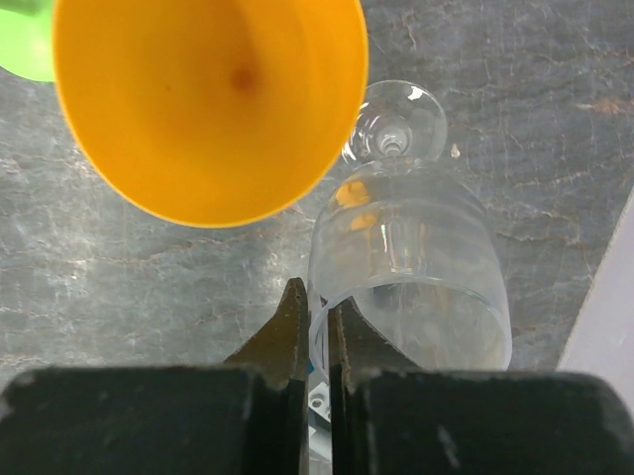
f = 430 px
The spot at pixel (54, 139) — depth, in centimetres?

Around 26.7 centimetres

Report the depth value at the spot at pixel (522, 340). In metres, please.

Around 0.355 metres

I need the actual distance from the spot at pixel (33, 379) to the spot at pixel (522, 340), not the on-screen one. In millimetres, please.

Around 384 millimetres

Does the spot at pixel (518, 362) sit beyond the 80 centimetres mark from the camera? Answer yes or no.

No

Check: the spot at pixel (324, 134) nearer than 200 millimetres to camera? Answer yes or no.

Yes

